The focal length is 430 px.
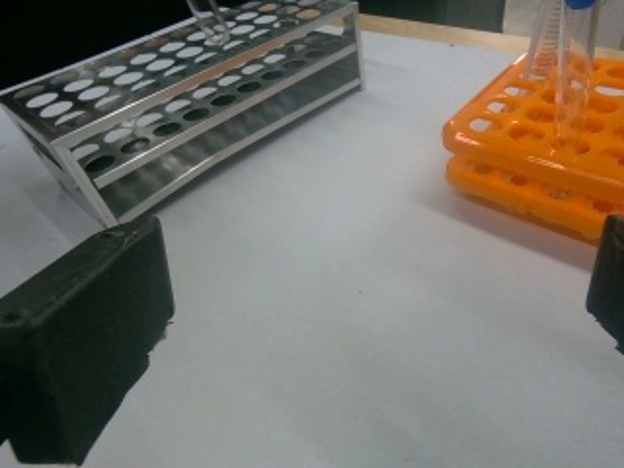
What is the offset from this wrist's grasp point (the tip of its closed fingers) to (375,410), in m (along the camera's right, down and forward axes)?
(0.007, 0.066, 0.060)

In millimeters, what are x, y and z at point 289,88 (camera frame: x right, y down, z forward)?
(-17, -114, 334)

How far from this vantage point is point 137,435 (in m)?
0.183

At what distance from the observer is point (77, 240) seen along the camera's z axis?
0.290 m

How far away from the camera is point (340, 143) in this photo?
32.2 cm

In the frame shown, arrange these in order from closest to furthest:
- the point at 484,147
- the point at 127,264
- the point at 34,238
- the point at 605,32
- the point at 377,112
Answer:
1. the point at 127,264
2. the point at 484,147
3. the point at 34,238
4. the point at 377,112
5. the point at 605,32

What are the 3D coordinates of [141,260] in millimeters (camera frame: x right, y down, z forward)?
(-31, 5, 80)

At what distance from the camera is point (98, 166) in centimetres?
27.4

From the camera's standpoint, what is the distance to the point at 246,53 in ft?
0.945

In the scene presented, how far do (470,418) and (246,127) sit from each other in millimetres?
243

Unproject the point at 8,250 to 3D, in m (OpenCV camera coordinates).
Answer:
(-0.198, 0.011, 0.295)

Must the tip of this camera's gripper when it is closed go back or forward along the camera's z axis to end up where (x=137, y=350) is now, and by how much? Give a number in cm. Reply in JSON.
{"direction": "back", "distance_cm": 3.2}

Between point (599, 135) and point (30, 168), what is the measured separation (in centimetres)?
41.6

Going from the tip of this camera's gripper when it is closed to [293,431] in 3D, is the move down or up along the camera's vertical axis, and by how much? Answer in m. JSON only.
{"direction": "down", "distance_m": 0.073}

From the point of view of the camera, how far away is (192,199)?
30.0cm

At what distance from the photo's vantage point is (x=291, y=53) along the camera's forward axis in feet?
1.112

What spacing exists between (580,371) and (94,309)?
17.9 cm

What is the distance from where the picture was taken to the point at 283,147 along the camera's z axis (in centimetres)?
33.1

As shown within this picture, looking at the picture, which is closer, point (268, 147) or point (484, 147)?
point (484, 147)

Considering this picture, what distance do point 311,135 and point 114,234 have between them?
27.1 centimetres

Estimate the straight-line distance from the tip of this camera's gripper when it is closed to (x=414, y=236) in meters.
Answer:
0.133

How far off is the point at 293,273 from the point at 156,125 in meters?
0.144

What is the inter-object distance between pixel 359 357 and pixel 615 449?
102 millimetres

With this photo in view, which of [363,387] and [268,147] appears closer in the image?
[363,387]

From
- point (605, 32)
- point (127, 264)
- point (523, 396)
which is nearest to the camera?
point (127, 264)

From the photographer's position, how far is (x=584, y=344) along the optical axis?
17.3 centimetres

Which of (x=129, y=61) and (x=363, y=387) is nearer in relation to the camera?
(x=363, y=387)
